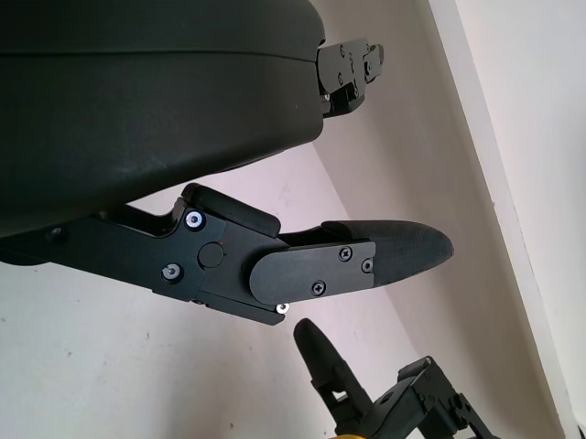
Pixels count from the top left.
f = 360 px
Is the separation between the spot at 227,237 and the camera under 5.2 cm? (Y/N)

N

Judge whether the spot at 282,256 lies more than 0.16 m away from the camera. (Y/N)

N

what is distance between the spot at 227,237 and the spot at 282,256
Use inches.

I'd say 0.5 in.

